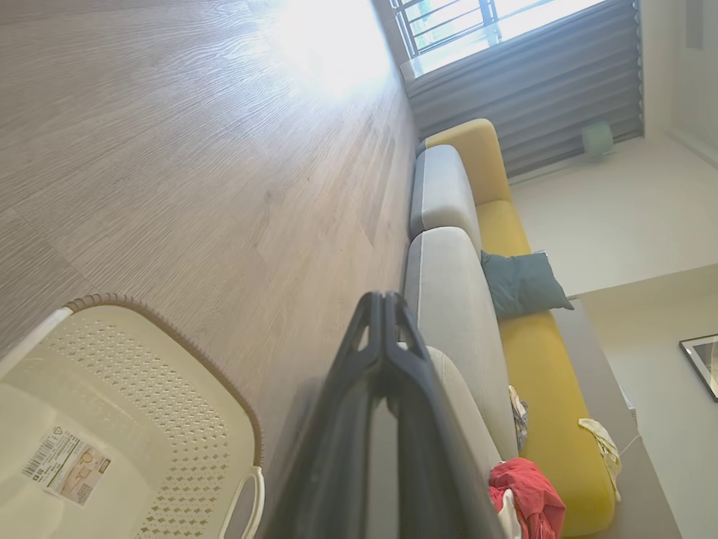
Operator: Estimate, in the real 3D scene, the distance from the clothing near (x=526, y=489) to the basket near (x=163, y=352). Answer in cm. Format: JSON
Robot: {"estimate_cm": 57.4}
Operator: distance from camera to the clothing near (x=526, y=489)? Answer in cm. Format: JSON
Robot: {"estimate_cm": 57.5}
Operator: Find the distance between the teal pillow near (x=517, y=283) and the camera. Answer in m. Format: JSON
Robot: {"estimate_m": 1.887}
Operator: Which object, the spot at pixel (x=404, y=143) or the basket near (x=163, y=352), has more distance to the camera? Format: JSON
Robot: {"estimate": "spot at pixel (x=404, y=143)"}
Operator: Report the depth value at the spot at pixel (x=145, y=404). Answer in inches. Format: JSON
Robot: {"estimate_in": 19.1}
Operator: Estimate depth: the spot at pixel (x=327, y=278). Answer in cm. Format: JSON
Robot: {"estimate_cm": 106.7}
